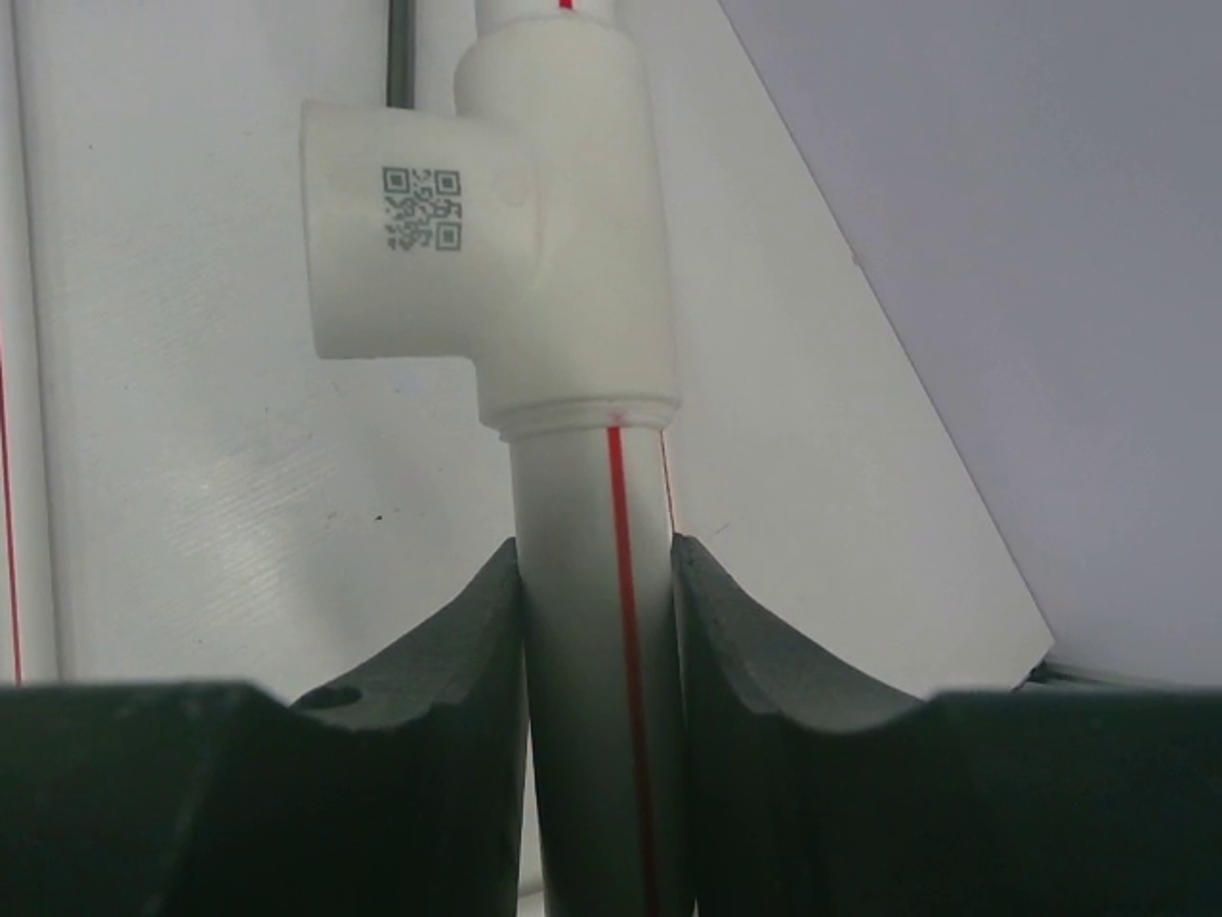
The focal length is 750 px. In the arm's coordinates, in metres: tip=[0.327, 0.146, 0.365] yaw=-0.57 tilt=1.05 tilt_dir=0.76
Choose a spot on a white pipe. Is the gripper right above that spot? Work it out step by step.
White pipe: pixel (573, 497)
Going straight down, the gripper lands at: (395, 559)
Gap right in the picture ≈ -0.020 m (as if seen from straight overhead; perspective puts the point's pixel right of the landing spot)
Gap up in the picture ≈ 0.009 m
Picture right, in the arm's axes = (cos(yaw), sin(yaw)) = (cos(-0.57), sin(-0.57)) = (0.842, -0.540)
Picture up, in the arm's axes = (-sin(yaw), cos(yaw)) = (0.540, 0.842)
Move = gap right · picture right + gap up · picture up = -0.020 · (0.842, -0.540) + 0.009 · (0.540, 0.842) = (-0.012, 0.018) m
New position = tip + move = (0.327, 0.146) + (-0.012, 0.018) = (0.315, 0.164) m
Length of the move = √((-0.012)² + 0.018²) = 0.022 m
Lined up (within 0.02 m)? 0.022 ≥ 0.02, so no
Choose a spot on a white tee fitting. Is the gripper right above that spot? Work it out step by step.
White tee fitting: pixel (516, 230)
Going straight down, the gripper lands at: (395, 559)
Gap right in the picture ≈ -0.031 m (as if seen from straight overhead; perspective puts the point's pixel right of the landing spot)
Gap up in the picture ≈ 0.045 m
Picture right, in the arm's axes = (cos(yaw), sin(yaw)) = (cos(-0.57), sin(-0.57)) = (0.842, -0.540)
Picture up, in the arm's axes = (-sin(yaw), cos(yaw)) = (0.540, 0.842)
Move = gap right · picture right + gap up · picture up = -0.031 · (0.842, -0.540) + 0.045 · (0.540, 0.842) = (-0.002, 0.055) m
New position = tip + move = (0.327, 0.146) + (-0.002, 0.055) = (0.325, 0.201) m
Length of the move = √((-0.002)² + 0.055²) = 0.055 m
Lined up (within 0.02 m)? 0.055 ≥ 0.02, so no
